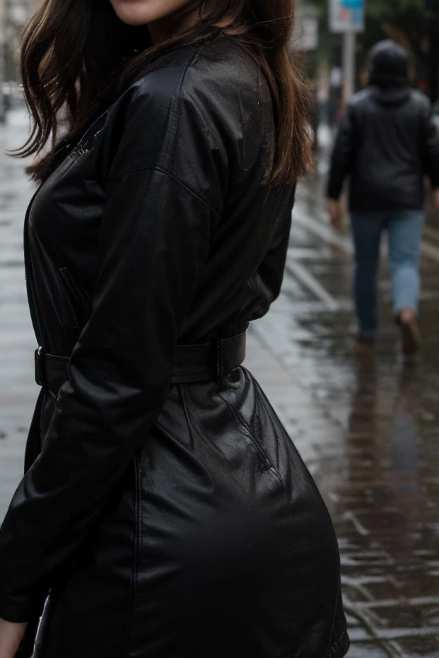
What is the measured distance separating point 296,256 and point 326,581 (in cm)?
1078

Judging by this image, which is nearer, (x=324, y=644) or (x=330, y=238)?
(x=324, y=644)

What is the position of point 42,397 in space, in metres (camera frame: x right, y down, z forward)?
(-0.24, 0.09, 1.76)

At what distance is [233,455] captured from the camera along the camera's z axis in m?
1.67

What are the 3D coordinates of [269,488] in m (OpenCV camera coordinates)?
(0.06, 0.20, 1.68)

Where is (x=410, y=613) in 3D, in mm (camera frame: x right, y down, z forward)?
(558, 831, 3938)

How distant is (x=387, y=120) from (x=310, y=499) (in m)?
6.47

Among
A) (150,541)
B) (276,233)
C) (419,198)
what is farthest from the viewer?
(419,198)

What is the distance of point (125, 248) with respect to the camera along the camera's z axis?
1515 mm

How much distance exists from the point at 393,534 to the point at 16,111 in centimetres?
6971

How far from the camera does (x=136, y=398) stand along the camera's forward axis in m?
1.54

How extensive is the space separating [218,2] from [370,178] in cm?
620

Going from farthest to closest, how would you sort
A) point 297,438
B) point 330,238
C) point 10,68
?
point 330,238 → point 297,438 → point 10,68

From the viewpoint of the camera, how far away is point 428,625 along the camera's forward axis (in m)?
3.85

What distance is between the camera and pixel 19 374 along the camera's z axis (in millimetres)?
7249

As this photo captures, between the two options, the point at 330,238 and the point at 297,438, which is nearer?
the point at 297,438

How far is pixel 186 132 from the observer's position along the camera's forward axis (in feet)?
5.05

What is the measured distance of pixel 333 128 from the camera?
4026 cm

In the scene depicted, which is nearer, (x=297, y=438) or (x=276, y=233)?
(x=276, y=233)

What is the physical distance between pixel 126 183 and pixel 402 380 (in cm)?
583

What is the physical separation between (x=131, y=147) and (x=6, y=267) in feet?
33.3

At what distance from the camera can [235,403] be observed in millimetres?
1718

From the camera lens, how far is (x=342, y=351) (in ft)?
26.2
